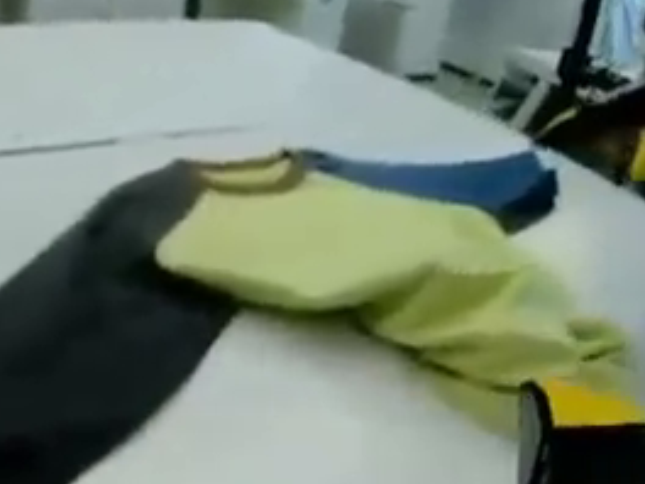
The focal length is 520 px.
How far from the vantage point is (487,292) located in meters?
0.300

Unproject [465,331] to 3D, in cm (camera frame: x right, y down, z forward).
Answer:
(8.4, 5.2, 29.0)

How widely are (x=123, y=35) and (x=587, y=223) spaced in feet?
2.781

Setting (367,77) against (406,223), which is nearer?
(406,223)

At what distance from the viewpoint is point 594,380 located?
32.1 centimetres

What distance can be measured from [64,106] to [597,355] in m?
0.578

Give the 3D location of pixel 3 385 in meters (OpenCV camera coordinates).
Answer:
(-0.152, 0.076, 0.214)

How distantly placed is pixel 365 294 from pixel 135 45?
0.725 metres

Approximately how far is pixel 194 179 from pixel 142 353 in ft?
0.670

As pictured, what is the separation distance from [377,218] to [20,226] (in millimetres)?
290

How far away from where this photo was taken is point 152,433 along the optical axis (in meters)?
0.225

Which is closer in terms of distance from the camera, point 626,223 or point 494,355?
point 494,355

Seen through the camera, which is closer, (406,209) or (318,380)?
(318,380)

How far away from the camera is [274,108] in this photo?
65.6cm

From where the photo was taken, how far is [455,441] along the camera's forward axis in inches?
10.37

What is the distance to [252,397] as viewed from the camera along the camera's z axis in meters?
0.262

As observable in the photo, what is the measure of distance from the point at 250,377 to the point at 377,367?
76mm

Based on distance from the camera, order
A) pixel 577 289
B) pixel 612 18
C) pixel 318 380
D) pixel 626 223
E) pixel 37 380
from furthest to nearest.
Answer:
pixel 612 18 → pixel 626 223 → pixel 577 289 → pixel 318 380 → pixel 37 380

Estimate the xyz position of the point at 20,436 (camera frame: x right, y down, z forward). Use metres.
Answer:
(-0.131, 0.094, 0.196)

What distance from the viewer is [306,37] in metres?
3.018

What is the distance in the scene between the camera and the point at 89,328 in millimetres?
265

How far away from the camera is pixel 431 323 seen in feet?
1.004

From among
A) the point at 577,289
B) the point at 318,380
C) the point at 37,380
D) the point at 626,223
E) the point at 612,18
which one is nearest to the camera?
the point at 37,380
